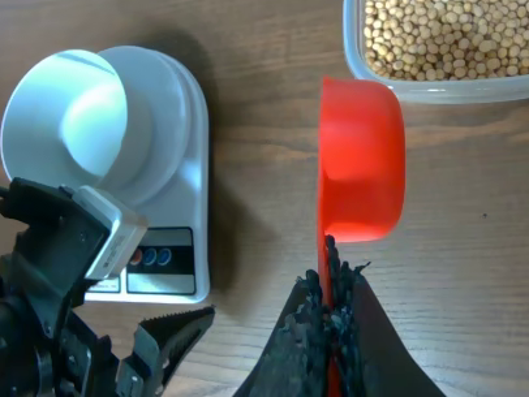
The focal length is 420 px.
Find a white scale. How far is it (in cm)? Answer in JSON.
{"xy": [173, 194], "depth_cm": 34.9}
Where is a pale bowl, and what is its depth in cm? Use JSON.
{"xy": [81, 124], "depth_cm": 36.4}
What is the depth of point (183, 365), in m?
0.351
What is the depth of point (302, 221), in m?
0.340
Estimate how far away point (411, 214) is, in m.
0.318
